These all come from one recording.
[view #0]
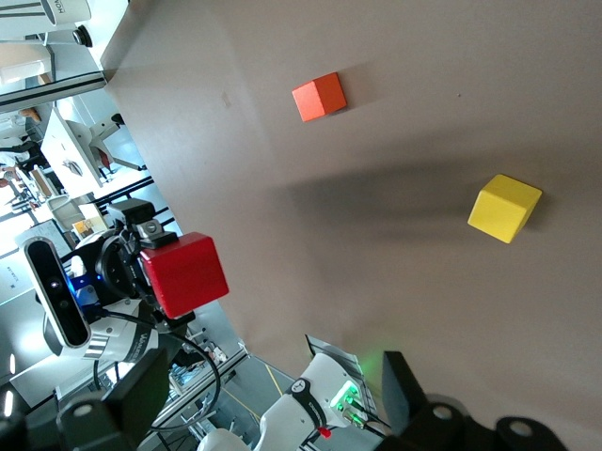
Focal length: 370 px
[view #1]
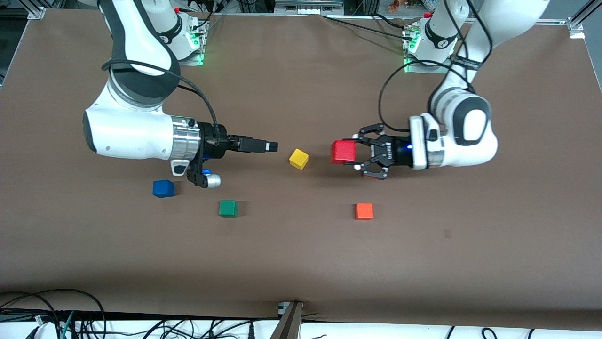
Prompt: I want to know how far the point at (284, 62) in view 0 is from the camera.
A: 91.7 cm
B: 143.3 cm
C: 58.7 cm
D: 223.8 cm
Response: C: 58.7 cm

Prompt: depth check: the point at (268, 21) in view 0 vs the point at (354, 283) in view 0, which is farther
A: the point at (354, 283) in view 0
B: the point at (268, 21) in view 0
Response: A: the point at (354, 283) in view 0

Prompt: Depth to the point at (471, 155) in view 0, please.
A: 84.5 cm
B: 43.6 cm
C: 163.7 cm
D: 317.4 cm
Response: B: 43.6 cm

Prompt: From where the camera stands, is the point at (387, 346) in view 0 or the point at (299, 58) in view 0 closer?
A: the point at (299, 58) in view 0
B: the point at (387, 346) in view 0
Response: A: the point at (299, 58) in view 0

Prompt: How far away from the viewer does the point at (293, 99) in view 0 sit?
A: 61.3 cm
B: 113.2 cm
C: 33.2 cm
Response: A: 61.3 cm

